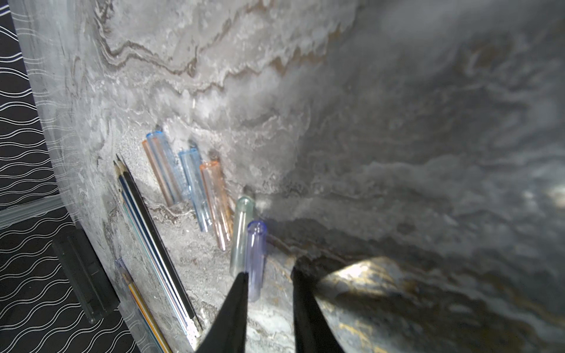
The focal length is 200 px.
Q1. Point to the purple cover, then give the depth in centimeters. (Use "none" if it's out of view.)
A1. (256, 260), 11 cm

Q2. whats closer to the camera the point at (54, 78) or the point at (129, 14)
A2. The point at (129, 14)

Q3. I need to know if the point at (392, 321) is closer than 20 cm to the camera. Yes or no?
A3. Yes

